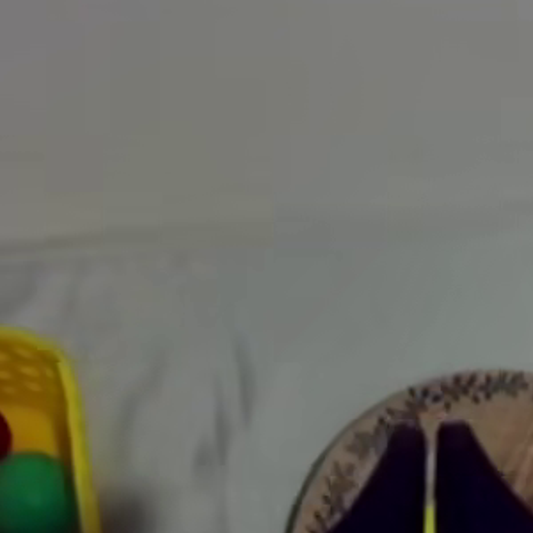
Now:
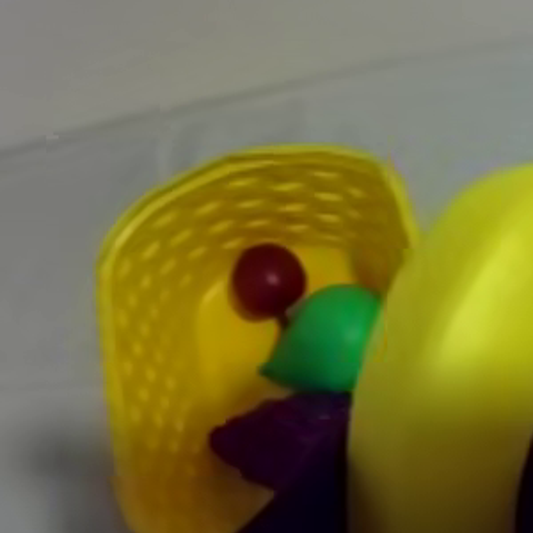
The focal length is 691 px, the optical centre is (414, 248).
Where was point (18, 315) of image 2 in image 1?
out of view
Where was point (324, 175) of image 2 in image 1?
[21, 353]
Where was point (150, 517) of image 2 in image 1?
out of view
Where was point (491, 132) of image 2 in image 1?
[201, 311]
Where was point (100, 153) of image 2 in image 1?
out of view
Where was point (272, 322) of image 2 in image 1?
out of view
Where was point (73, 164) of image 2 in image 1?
out of view
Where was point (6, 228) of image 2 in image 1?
out of view
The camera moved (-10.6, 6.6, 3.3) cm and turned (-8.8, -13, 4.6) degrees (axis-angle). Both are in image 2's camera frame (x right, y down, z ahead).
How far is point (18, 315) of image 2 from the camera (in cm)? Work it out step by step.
Same point in image 1: out of view, so can't triangulate
Depth by eye ≈ 49.4 cm
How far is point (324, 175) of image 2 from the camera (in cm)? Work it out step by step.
Same point in image 1: (21, 353)
Lens distortion: too large to triangulate
Depth by eye ≈ 42.9 cm
